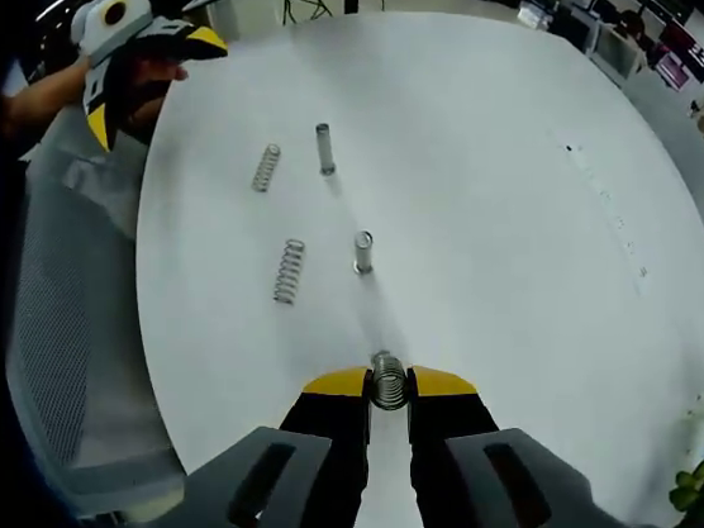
Q: What's the depth of the spring located at (390, 383) in this frame? [millimetres]
A: 110
Q: What's the depth of pixel (475, 320) in this frame? [millimetres]
A: 205
Q: What's the depth of pixel (343, 150) in this frame? [millimetres]
A: 264
Q: What's the depth of pixel (579, 165) in this frame? [millimetres]
A: 261
Q: What's the depth of pixel (224, 226) in this frame? [millimetres]
A: 240
